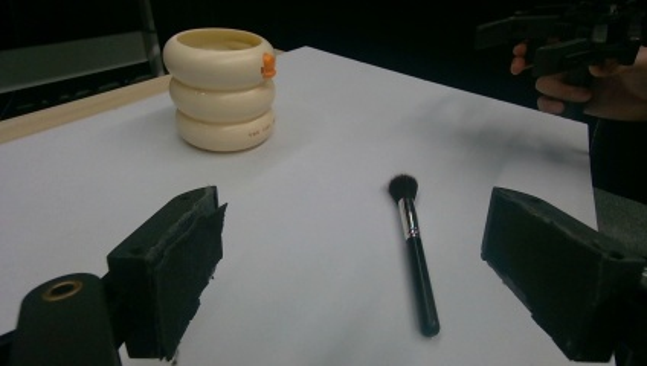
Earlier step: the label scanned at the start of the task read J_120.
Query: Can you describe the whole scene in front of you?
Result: I'm looking at a white tabletop with a makeup brush lying on it and a cream-coloured, ringed cup standing further back. My two dark gripper jaws are at the left and right of the view. At the upper right, a hand is beside another dark device, and the background is dim.
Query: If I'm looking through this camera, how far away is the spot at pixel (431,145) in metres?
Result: The camera is 0.395m from the spot at pixel (431,145).
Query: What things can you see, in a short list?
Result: Brush, cream cup, white tabletop, hand, dark device, gripper jaws.
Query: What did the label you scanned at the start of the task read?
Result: The label read J_120.
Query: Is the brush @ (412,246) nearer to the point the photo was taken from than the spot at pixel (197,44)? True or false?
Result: true
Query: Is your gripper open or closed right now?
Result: It's open.
